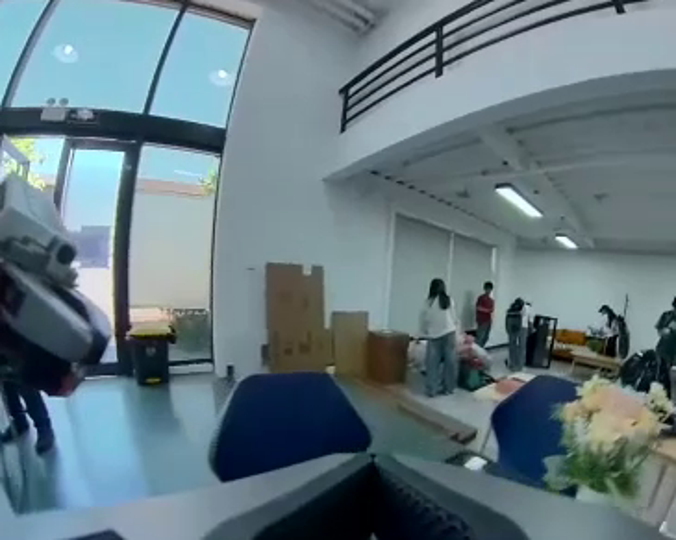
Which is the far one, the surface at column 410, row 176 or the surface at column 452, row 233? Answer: The surface at column 452, row 233
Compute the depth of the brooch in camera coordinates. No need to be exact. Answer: Not in this picture
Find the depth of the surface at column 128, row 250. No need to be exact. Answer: 2.7 meters
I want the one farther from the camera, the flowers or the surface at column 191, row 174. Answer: The surface at column 191, row 174
